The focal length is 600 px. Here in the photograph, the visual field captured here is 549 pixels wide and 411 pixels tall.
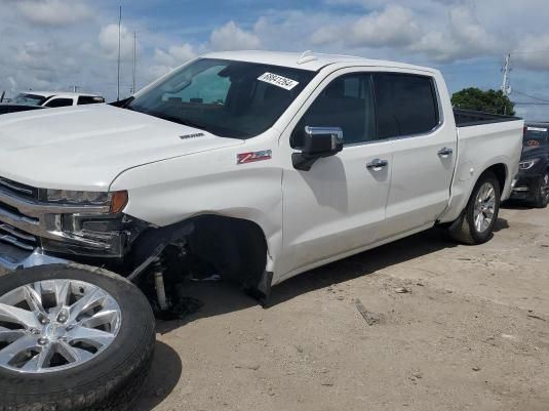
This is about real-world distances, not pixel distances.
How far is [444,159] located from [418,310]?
1.62m

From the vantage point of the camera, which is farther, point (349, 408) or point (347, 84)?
point (347, 84)

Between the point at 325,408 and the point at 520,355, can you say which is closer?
the point at 325,408

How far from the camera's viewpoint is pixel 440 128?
5645 millimetres

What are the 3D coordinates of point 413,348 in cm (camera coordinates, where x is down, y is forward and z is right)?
(96, 399, 93)

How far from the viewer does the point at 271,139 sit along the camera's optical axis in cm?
399

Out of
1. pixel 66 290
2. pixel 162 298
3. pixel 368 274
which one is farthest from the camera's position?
pixel 368 274

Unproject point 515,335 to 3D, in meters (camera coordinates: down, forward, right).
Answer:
(0.94, 4.32, 1.74)

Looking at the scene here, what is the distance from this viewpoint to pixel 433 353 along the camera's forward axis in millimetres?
3949

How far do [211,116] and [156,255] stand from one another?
125 cm

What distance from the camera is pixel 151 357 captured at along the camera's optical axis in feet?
9.90

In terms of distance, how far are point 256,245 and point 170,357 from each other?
961 mm

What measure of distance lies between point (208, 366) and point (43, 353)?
1.03 meters

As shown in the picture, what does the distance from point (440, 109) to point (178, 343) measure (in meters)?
3.48

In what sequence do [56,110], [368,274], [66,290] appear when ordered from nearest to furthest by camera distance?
[66,290], [56,110], [368,274]

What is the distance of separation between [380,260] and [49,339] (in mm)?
3753

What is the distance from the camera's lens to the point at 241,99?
14.4 ft

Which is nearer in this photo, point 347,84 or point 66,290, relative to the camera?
point 66,290

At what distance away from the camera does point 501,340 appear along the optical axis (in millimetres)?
4213

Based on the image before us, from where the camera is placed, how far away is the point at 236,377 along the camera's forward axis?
345 centimetres

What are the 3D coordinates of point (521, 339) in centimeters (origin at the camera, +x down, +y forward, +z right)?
(96, 426, 176)

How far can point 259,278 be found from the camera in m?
4.18

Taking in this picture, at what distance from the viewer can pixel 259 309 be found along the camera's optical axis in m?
4.46
